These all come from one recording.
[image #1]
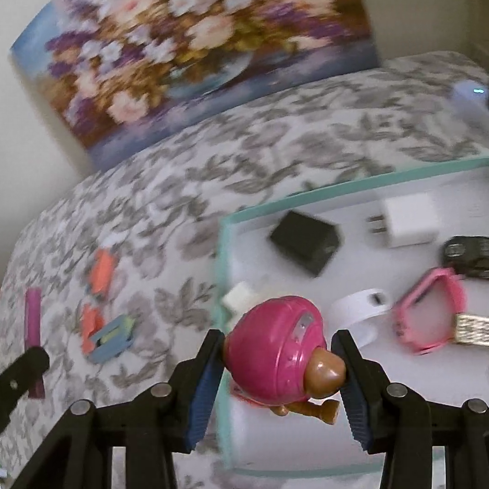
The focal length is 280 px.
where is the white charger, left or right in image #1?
Right

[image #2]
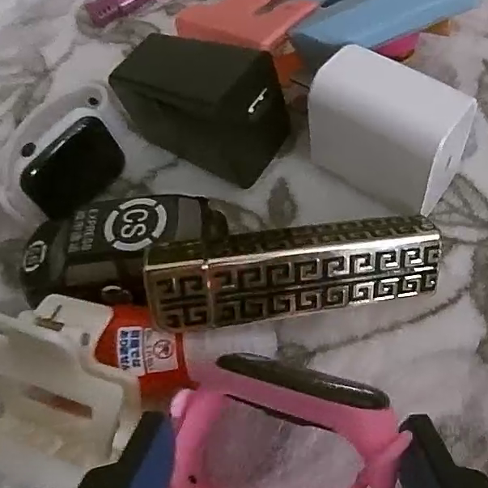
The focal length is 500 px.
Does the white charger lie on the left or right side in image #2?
Right

